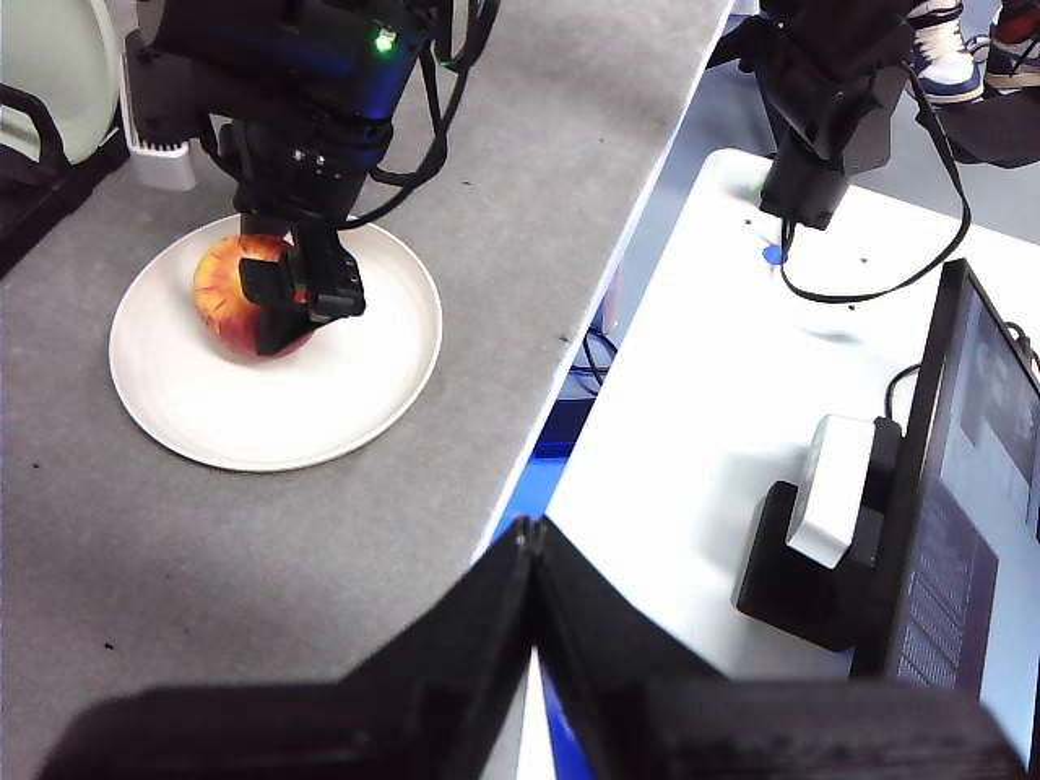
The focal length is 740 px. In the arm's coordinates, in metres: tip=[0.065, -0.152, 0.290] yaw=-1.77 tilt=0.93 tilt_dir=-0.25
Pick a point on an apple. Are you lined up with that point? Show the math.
Apple: pixel (229, 293)
Going straight down, the gripper lands at: (497, 749)
Error right in the image ≈ -0.166 m
Error up in the image ≈ 0.239 m
Image right, in the arm's axes = (cos(yaw), sin(yaw)) = (cos(-1.77), sin(-1.77)) = (-0.198, -0.980)
Image up, in the arm's axes = (-sin(yaw), cos(yaw)) = (0.980, -0.198)
Move = error right · image right + error up · image up = -0.166 · (-0.198, -0.980) + 0.239 · (0.980, -0.198) = (0.267, 0.115) m
New position = tip + move = (0.065, -0.152) + (0.267, 0.115) = (0.332, -0.037) m
Distance to move = √(0.267² + 0.115²) = 0.291 m
Lined up (within 0.02 m)? 0.291 ≥ 0.02, so no
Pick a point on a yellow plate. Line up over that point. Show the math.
Yellow plate: pixel (376, 374)
Going straight down, the gripper lands at: (497, 749)
Error right in the image ≈ -0.084 m
Error up in the image ≈ 0.217 m
Image right, in the arm's axes = (cos(yaw), sin(yaw)) = (cos(-1.77), sin(-1.77)) = (-0.198, -0.980)
Image up, in the arm's axes = (-sin(yaw), cos(yaw)) = (0.980, -0.198)
Move = error right · image right + error up · image up = -0.084 · (-0.198, -0.980) + 0.217 · (0.980, -0.198) = (0.229, 0.039) m
New position = tip + move = (0.065, -0.152) + (0.229, 0.039) = (0.294, -0.113) m
Distance to move = √(0.229² + 0.039²) = 0.232 m
Lined up before the move (within 0.02 m)? 0.232 ≥ 0.02, so no
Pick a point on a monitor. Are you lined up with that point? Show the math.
Monitor: pixel (975, 520)
Going straight down, the gripper lands at: (497, 749)
Error right in the image ≈ 0.230 m
Error up in the image ≈ 0.091 m
Image right, in the arm's axes = (cos(yaw), sin(yaw)) = (cos(-1.77), sin(-1.77)) = (-0.198, -0.980)
Image up, in the arm's axes = (-sin(yaw), cos(yaw)) = (0.980, -0.198)
Move = error right · image right + error up · image up = 0.230 · (-0.198, -0.980) + 0.091 · (0.980, -0.198) = (0.044, -0.243) m
New position = tip + move = (0.065, -0.152) + (0.044, -0.243) = (0.109, -0.395) m
Distance to move = √(0.044² + (-0.243)²) = 0.247 m
Lined up (within 0.02 m)? 0.247 ≥ 0.02, so no
